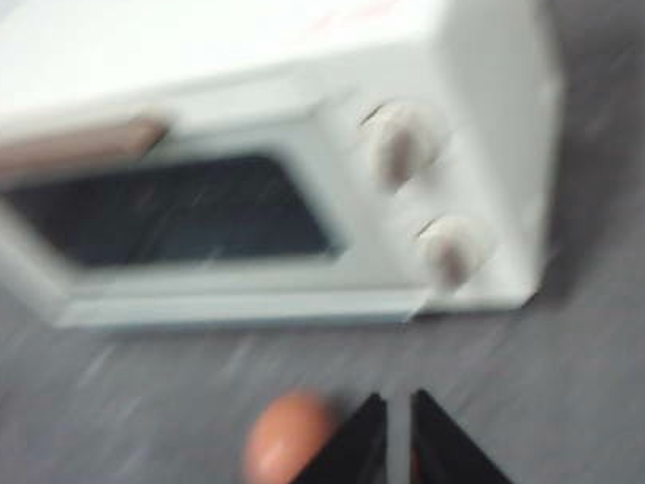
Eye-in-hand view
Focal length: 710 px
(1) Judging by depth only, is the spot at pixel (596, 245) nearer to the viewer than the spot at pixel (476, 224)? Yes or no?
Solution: no
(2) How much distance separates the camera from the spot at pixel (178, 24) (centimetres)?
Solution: 39.6 cm
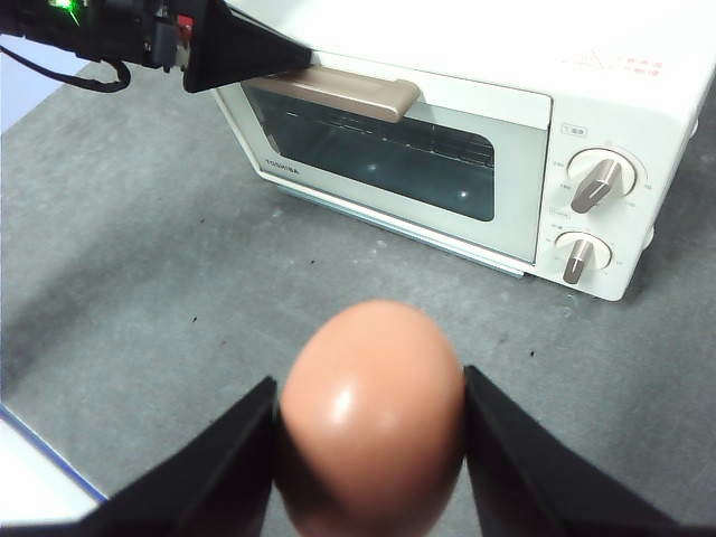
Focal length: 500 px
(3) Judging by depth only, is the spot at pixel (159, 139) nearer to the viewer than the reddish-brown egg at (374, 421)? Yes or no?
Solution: no
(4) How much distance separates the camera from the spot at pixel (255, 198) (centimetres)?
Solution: 55.7 cm
